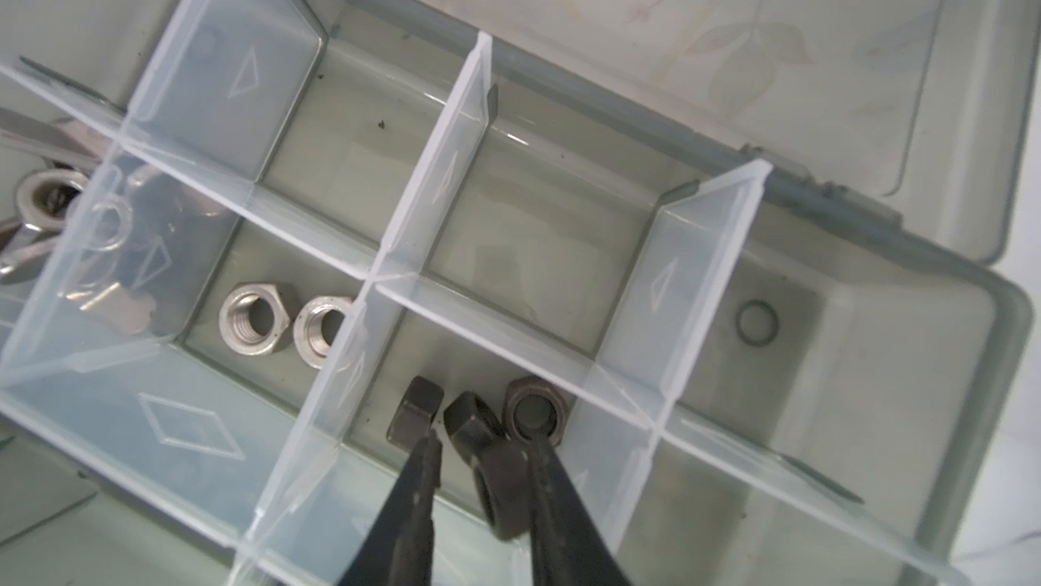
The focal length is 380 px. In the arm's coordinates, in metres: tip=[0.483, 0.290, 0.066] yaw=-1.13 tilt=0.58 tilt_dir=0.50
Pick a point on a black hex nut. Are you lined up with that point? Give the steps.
Black hex nut: at (510, 463)
Going straight down, the gripper lands at: (478, 419)
Gap right in the picture ≈ 0.010 m
Gap up in the picture ≈ -0.009 m
Picture right, in the arm's axes = (cos(yaw), sin(yaw)) = (cos(-1.13), sin(-1.13)) = (0.427, -0.904)
Picture up, in the arm's axes = (-sin(yaw), cos(yaw)) = (0.904, 0.427)
Move = gap right × picture right + gap up × picture up = 0.010 × (0.427, -0.904) + (-0.009) × (0.904, 0.427) = (-0.004, -0.013) m
New position = tip + move = (0.483, 0.290) + (-0.004, -0.013) = (0.479, 0.277) m
Length of the move = √((-0.004)² + (-0.013)²) = 0.014 m
Lined up (within 0.02 m)? 0.014 < 0.02, so yes
